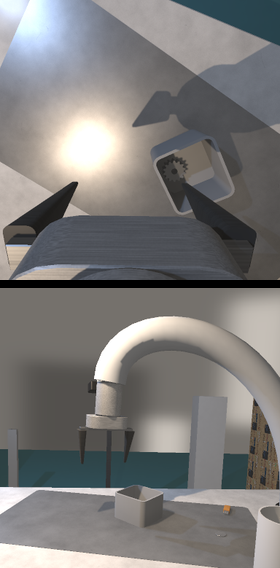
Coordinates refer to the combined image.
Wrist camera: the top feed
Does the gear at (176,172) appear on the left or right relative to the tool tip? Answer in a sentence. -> In this image, the gear at (176,172) sits on the gripper's right.
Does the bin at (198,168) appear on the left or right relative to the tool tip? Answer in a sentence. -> In this image, the bin at (198,168) sits on the gripper's right.
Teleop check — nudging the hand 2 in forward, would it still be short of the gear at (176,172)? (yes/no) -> Yes.
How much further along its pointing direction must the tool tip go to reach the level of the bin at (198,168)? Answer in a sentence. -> Along the gripper's pointing direction, the bin at (198,168) lies ahead of the fingertips by 12.4 cm.
